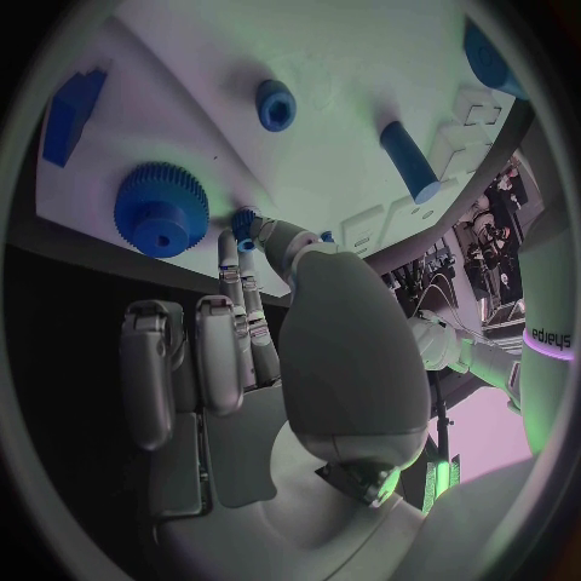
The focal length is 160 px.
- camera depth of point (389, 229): 20 centimetres
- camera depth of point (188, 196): 8 centimetres
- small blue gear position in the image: (246, 224)
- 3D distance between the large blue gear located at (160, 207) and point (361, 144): 12 centimetres
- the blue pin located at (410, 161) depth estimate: 6 centimetres
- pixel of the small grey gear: Not visible
